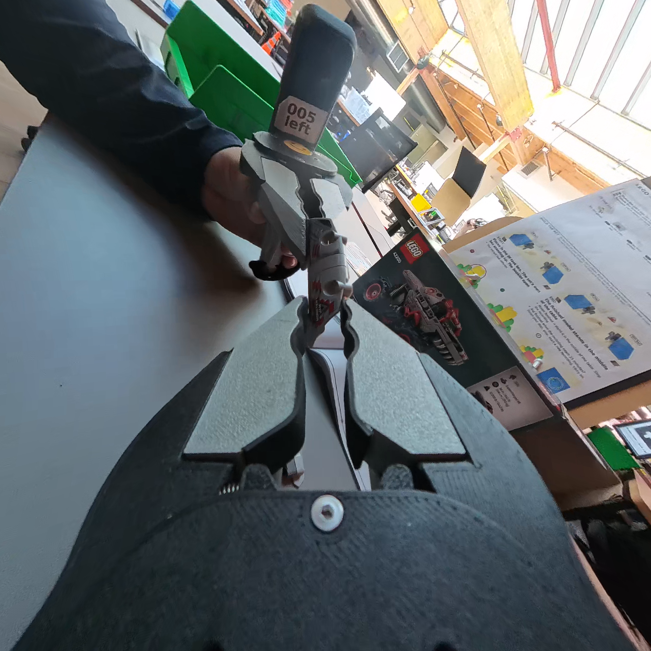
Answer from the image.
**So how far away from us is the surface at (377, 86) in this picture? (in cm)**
490.5 cm

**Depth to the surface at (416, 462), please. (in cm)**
6.3 cm

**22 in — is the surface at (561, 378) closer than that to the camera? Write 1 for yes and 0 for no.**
1

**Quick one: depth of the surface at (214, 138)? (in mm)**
255 mm

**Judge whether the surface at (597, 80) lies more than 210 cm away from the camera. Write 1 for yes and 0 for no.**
1

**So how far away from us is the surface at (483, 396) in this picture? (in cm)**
29.9 cm

